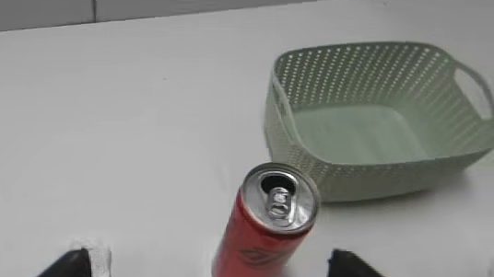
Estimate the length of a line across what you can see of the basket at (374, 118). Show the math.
Real span ≈ 16.3 cm
Edge pixels: (373, 43), (385, 196)
Apparent span = √((385 − 373)² + (196 − 43)²) = 153 px
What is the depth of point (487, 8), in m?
0.70
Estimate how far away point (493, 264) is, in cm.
44.3
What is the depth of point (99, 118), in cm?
50.0
